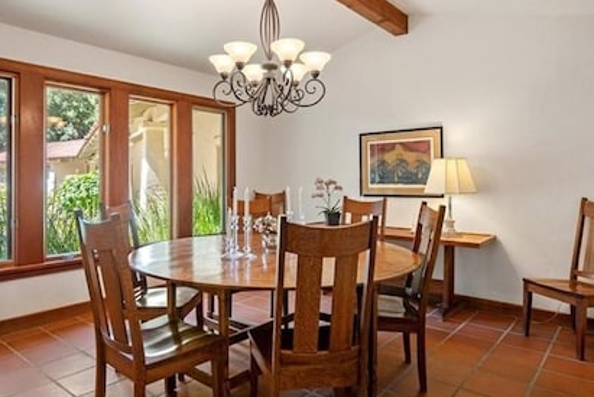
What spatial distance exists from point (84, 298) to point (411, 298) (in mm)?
2804

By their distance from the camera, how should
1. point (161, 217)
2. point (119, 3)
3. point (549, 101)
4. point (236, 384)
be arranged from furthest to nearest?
point (161, 217) > point (549, 101) > point (119, 3) > point (236, 384)

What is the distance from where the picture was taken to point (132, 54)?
12.9ft

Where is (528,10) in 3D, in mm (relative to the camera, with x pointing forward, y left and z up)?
(3665, -1915, 1581)

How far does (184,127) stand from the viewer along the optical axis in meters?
4.49

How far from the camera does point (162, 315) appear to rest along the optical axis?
8.50 ft

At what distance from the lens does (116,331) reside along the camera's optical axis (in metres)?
1.87

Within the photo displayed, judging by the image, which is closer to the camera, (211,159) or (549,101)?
(549,101)

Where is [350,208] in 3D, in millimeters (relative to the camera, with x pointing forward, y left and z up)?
(3588, -430, -78)

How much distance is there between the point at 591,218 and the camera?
350 centimetres

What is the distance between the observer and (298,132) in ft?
17.3

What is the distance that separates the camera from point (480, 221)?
13.5 feet

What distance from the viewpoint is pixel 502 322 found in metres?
3.78

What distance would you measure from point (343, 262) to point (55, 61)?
3.11 m

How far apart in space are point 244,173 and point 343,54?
184 cm

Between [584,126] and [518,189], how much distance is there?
0.70 meters

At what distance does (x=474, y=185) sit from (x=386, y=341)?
1.71 metres

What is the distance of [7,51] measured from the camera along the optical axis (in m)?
3.07

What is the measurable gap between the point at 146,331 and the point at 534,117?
352 cm

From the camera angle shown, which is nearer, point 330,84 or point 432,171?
point 432,171

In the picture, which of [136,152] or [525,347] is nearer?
[525,347]

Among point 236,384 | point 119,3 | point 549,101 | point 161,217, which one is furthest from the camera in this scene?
point 161,217

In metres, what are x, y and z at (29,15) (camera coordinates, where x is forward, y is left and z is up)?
(2.97, 2.03, 1.40)
